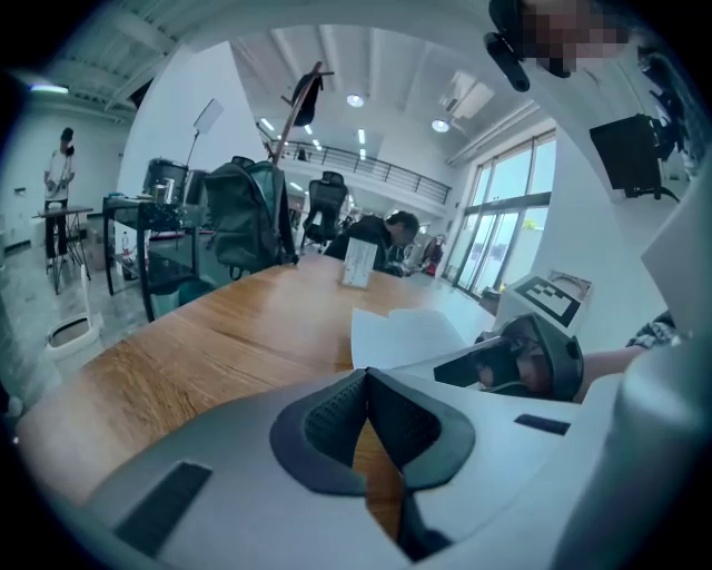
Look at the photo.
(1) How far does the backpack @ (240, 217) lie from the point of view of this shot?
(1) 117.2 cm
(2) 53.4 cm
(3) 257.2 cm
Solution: (2) 53.4 cm
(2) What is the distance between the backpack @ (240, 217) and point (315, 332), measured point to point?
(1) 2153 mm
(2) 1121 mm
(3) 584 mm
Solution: (3) 584 mm
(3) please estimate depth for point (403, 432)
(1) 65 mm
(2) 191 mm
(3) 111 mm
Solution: (1) 65 mm
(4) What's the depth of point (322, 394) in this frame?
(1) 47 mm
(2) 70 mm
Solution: (2) 70 mm
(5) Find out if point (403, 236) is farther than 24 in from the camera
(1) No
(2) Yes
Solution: (2) Yes
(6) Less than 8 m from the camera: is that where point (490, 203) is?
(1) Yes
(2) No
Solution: (1) Yes
